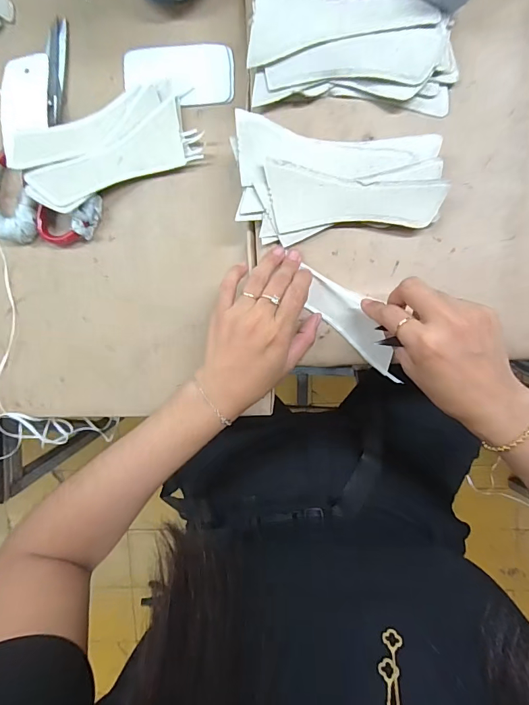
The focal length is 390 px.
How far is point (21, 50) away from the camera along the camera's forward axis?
0.40m

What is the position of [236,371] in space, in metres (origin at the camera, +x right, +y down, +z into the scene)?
(-0.023, 0.016, 0.328)

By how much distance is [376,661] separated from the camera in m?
0.20

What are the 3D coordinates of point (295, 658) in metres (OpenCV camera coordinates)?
(0.016, 0.155, 0.198)

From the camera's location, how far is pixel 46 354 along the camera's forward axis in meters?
0.43

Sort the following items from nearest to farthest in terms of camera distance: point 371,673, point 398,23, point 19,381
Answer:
point 371,673 < point 398,23 < point 19,381

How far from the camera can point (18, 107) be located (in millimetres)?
385

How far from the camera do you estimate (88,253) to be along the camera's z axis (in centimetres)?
41.4

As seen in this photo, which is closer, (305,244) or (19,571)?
(19,571)

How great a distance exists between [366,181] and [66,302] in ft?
1.07

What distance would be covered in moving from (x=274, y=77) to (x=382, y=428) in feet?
1.24

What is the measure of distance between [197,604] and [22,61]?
1.641 ft

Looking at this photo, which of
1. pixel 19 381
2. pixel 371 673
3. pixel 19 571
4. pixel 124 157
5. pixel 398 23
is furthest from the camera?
pixel 19 381

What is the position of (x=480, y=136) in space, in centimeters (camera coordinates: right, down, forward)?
(19.2, -19.3, 34.9)

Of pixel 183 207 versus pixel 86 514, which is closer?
pixel 86 514

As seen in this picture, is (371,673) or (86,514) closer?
(371,673)

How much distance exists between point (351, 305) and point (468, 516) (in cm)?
123.0

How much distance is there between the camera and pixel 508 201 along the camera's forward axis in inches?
13.81

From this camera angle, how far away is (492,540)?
4.077 feet

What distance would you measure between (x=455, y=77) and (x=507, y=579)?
4.556ft

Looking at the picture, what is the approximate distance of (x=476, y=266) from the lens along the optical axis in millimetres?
361

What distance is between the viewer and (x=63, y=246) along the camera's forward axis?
41.6cm

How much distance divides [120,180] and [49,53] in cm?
13.9
